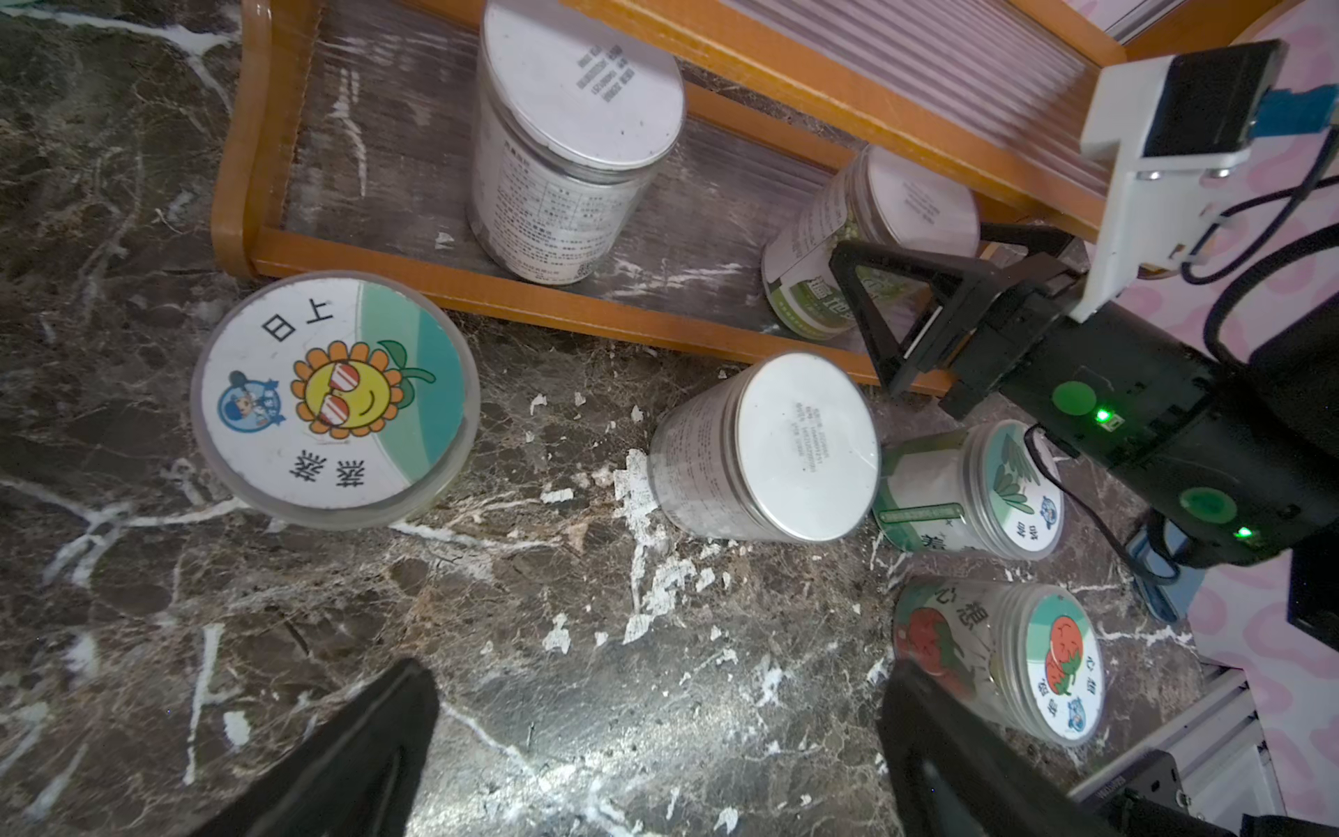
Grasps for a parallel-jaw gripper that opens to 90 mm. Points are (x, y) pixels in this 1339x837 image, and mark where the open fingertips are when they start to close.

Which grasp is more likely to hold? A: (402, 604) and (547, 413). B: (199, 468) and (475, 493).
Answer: B

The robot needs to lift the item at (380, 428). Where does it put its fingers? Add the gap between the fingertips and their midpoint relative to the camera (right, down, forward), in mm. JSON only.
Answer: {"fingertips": [[321, 551], [483, 361]], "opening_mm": 90, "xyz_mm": [-98, 11, 188]}

